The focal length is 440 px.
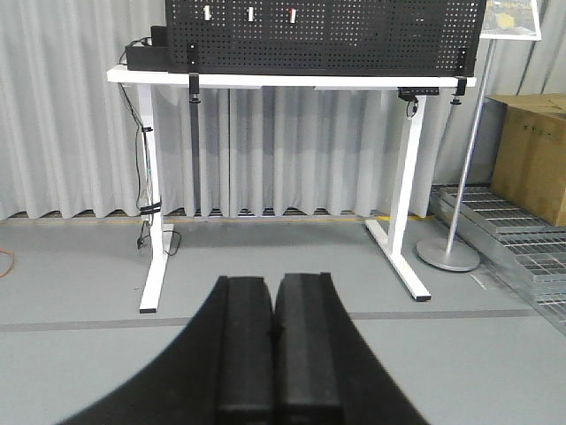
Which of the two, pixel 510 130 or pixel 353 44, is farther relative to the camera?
pixel 510 130

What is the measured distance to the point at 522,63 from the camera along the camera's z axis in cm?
230.4

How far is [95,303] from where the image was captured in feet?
5.323

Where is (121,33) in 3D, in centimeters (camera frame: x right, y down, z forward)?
(-67.8, -71.9, 197.3)

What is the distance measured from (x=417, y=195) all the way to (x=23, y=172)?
6.543 ft

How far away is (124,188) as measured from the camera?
2.216 m

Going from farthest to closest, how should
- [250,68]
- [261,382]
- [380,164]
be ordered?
[380,164] > [250,68] > [261,382]

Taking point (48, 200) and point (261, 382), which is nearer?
point (261, 382)

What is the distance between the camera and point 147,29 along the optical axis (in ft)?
6.524

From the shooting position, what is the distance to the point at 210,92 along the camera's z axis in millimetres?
2045

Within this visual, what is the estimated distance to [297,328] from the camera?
0.307 feet

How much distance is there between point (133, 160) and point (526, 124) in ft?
6.147

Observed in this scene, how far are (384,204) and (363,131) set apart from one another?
1.483 feet

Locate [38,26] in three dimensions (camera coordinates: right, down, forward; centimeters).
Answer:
(-100.8, -72.0, 189.3)

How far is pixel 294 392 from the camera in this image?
0.077 meters

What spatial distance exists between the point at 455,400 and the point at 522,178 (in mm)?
1215

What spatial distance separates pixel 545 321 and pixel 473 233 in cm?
51.9

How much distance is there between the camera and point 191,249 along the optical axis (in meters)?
2.021

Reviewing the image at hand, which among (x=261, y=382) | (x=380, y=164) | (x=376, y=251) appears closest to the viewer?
(x=261, y=382)

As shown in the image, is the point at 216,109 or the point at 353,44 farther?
the point at 216,109

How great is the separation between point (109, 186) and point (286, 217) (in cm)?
92.6

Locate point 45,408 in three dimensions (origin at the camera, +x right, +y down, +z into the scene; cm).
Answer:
(-61.7, 58.3, 119.4)

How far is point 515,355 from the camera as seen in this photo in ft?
4.810
